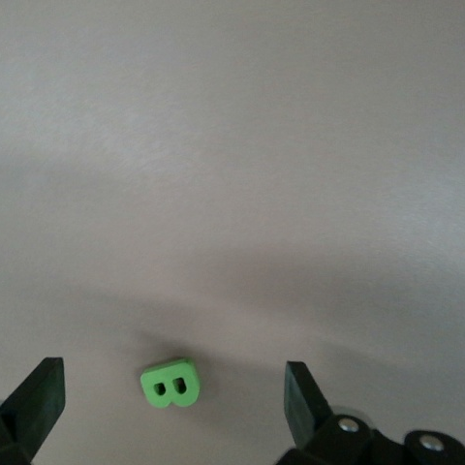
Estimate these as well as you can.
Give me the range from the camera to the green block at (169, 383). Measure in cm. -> 21.6 centimeters
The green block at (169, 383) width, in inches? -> 1.3 inches
